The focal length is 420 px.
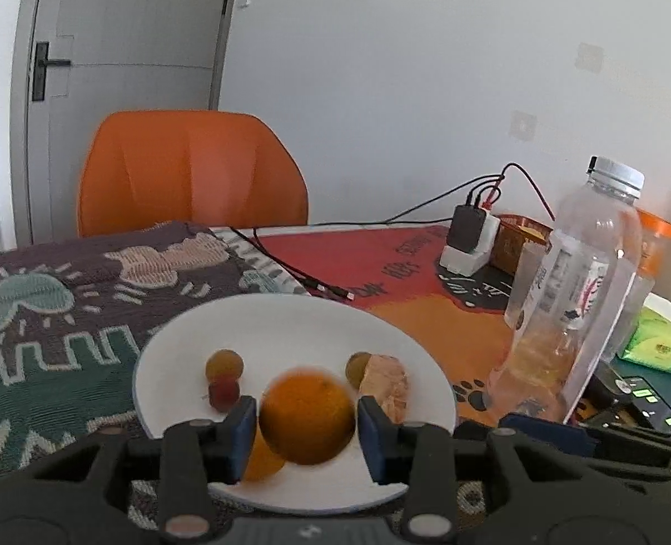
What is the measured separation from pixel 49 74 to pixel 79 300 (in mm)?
1394

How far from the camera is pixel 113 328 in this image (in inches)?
12.40

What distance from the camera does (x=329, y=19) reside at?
3.557ft

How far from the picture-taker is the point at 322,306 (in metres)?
0.344

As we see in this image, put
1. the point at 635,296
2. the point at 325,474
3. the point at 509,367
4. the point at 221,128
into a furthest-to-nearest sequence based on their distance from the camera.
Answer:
the point at 221,128
the point at 635,296
the point at 509,367
the point at 325,474

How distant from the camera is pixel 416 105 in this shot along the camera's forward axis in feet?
3.028

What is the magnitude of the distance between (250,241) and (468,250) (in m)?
0.328

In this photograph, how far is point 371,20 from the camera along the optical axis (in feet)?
3.176

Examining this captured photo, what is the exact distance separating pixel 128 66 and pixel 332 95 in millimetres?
885

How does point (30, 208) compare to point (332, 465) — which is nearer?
point (332, 465)

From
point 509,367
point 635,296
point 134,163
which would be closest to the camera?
point 509,367

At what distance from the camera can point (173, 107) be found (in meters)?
1.552

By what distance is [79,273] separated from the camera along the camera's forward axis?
0.374 meters

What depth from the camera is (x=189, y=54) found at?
4.892ft

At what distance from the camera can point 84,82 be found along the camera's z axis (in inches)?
49.63

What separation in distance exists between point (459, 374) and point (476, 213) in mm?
316

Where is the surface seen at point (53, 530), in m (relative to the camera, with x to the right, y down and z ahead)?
(-0.045, 0.040, 0.045)

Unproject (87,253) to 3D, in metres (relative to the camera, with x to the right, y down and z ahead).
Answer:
(-0.295, -0.028, 0.430)

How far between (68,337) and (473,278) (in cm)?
54.6

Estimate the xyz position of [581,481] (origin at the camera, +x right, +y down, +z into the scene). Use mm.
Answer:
(49, 39, 63)

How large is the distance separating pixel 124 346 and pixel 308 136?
1.063m

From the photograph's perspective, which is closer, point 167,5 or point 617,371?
point 617,371

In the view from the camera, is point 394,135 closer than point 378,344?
No
